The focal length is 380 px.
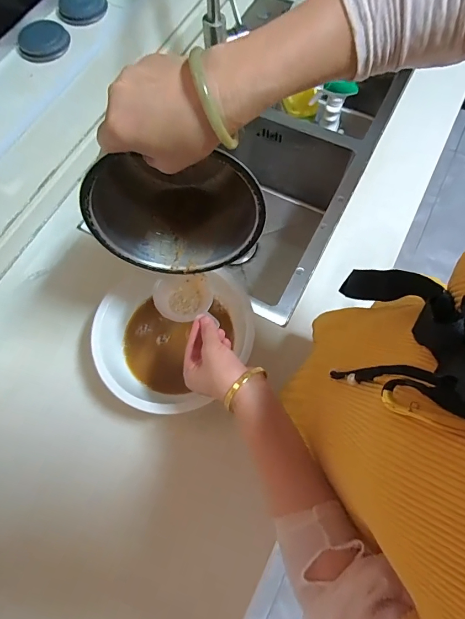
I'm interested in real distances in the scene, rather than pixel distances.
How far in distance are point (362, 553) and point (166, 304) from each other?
320 mm

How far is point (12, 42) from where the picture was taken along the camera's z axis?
0.624m

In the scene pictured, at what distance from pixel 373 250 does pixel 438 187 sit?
114.7cm

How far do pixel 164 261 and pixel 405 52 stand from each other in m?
0.297

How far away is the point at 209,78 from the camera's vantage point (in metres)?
0.242

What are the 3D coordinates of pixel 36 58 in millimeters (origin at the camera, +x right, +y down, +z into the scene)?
(-326, -417, 624)

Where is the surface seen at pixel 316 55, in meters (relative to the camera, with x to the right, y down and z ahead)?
(0.053, -0.161, 0.238)

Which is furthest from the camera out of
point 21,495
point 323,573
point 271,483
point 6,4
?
point 6,4

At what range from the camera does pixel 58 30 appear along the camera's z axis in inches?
24.87

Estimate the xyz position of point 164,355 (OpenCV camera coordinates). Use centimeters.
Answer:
(-10.5, 7.0, 58.2)

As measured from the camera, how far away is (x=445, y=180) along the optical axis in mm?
1546

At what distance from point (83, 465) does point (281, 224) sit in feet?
2.115

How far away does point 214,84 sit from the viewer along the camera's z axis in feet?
0.794

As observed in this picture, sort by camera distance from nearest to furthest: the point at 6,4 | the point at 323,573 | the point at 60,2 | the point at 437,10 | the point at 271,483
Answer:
the point at 437,10, the point at 323,573, the point at 271,483, the point at 60,2, the point at 6,4

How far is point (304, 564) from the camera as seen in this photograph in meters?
0.295

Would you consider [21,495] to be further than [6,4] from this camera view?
No

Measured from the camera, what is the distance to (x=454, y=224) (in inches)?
59.87

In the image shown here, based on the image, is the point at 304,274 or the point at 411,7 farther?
the point at 304,274

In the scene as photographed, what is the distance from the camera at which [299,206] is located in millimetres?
907

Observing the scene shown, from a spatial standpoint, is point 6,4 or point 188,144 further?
point 6,4

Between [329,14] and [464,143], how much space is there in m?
1.748

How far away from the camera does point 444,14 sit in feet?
0.731

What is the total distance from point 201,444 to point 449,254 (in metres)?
1.292
